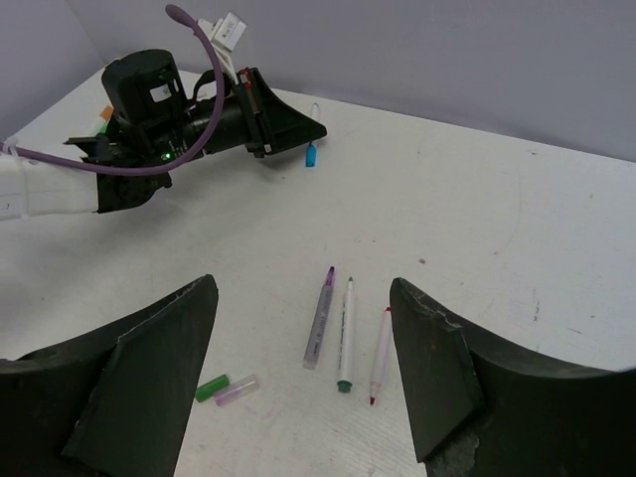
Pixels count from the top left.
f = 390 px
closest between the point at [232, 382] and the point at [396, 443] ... point at [396, 443]
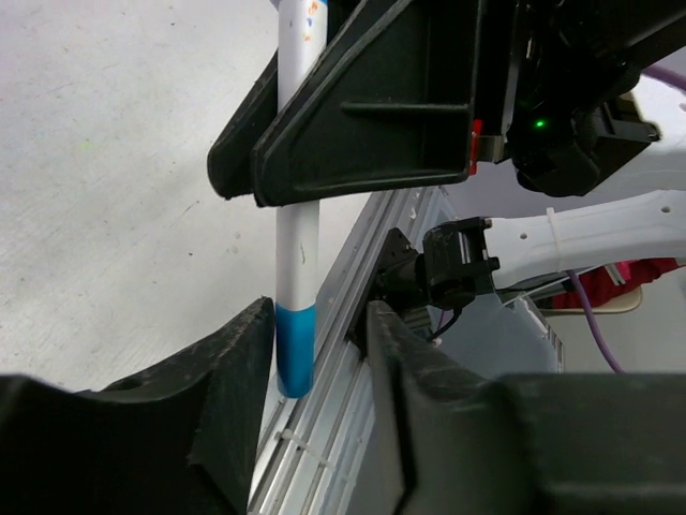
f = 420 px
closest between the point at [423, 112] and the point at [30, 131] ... point at [423, 112]
